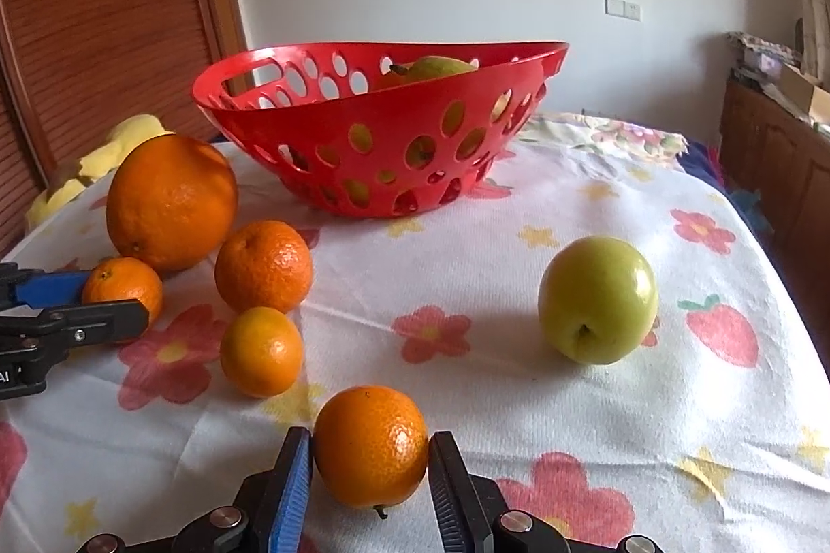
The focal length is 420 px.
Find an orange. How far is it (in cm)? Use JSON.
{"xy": [264, 265], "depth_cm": 16.9}
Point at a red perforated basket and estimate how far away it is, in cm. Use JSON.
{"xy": [355, 151], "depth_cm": 18.2}
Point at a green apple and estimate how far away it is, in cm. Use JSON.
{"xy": [597, 289], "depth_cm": 12.7}
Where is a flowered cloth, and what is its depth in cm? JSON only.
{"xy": [711, 443], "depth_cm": 11.7}
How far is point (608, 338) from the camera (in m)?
0.128
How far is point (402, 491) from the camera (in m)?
0.107
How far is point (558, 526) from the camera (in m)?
0.111
